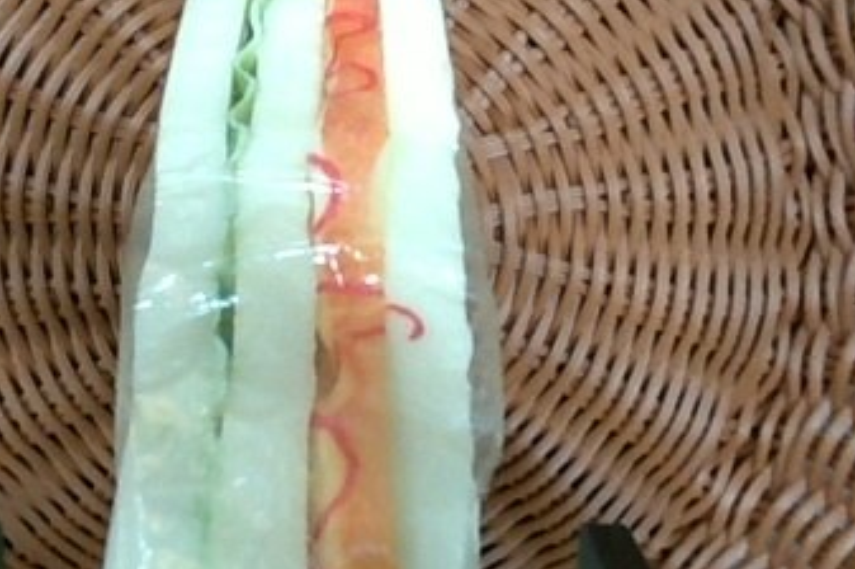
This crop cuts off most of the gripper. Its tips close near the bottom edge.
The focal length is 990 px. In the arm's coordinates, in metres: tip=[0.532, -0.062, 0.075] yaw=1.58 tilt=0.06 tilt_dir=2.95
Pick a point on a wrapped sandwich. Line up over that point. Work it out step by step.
Wrapped sandwich: at (303, 417)
Going straight down, the gripper lands at: (299, 542)
Gap right in the image ~ 0.002 m
Gap up in the image ~ 0.029 m
Image right, in the arm's axes = (cos(yaw), sin(yaw)) = (cos(1.58), sin(1.58)) = (-0.009, 1.000)
Image up, in the arm's axes = (-sin(yaw), cos(yaw)) = (-1.000, -0.009)
Move = gap right * image right + gap up * image up = 0.002 * (-0.009, 1.000) + 0.029 * (-1.000, -0.009) = (-0.029, 0.002) m
New position = tip + move = (0.532, -0.062) + (-0.029, 0.002) = (0.503, -0.060) m
Distance to move = sqrt((-0.029)**2 + 0.002**2) = 0.029 m
Already lined up (within 0.02 m)? 0.029 >= 0.02, so no
